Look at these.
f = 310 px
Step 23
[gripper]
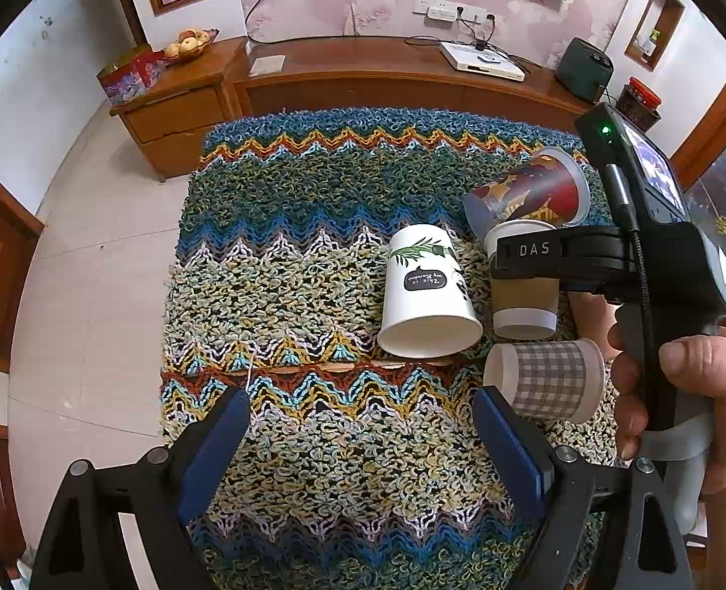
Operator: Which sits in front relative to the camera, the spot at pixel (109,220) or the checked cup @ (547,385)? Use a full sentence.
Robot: Weighing the spot at pixel (109,220) against the checked cup @ (547,385) for camera distance, the nearer is the checked cup @ (547,385).
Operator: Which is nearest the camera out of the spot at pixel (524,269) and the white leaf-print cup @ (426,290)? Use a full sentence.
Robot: Of the spot at pixel (524,269) and the white leaf-print cup @ (426,290), the one in front from the camera's view is the spot at pixel (524,269).
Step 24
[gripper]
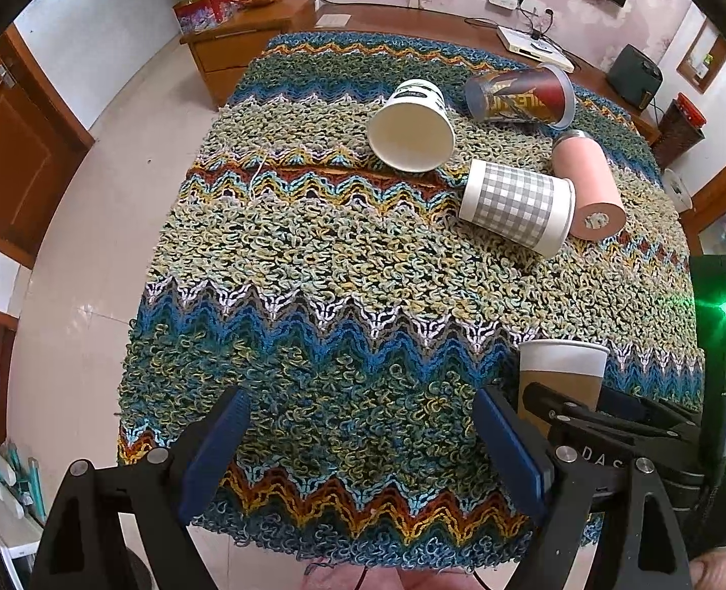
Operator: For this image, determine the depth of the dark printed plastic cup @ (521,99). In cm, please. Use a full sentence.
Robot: The dark printed plastic cup @ (521,99) is at a depth of 25.4cm.
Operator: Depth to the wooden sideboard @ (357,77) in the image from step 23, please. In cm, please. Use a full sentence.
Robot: The wooden sideboard @ (357,77) in the image from step 23 is at a depth of 94.0cm.
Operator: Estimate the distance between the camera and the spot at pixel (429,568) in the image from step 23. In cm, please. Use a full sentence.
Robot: The spot at pixel (429,568) in the image from step 23 lies at roughly 17.7cm from the camera.
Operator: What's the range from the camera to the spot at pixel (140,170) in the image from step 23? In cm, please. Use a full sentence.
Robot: Seen from the camera, the spot at pixel (140,170) in the image from step 23 lies at a depth of 118.3cm.
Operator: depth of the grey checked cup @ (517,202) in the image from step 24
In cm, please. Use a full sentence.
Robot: The image puts the grey checked cup @ (517,202) in the image from step 24 at a depth of 20.3cm.
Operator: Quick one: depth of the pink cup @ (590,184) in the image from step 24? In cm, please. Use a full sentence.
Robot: Looking through the camera, the pink cup @ (590,184) in the image from step 24 is about 21.1cm away.
